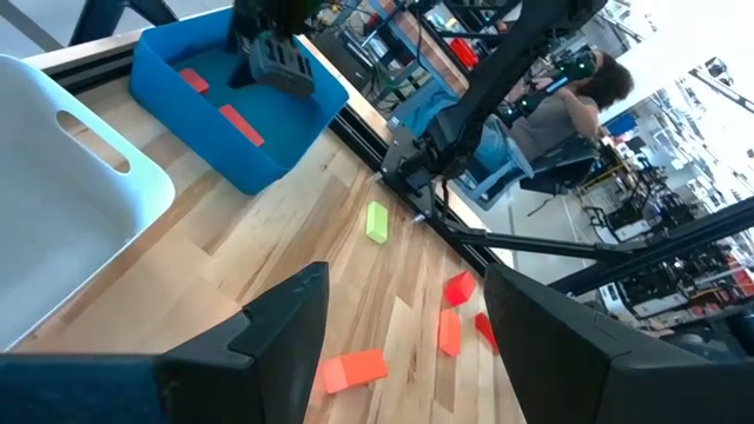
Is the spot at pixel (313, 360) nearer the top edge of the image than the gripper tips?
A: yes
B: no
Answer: B: no
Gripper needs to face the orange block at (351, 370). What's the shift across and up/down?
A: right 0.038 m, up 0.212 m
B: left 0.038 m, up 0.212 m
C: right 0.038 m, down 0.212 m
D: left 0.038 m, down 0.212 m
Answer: D: left 0.038 m, down 0.212 m
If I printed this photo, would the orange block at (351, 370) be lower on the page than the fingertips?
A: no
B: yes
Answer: B: yes
